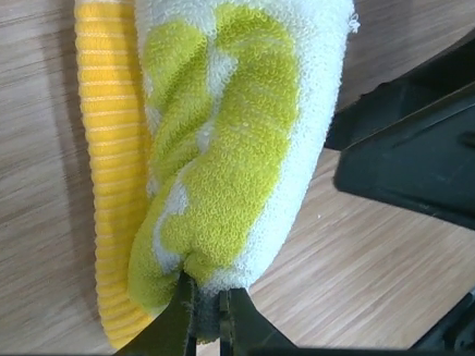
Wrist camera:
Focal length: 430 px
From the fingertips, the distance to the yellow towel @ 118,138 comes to 6 centimetres.
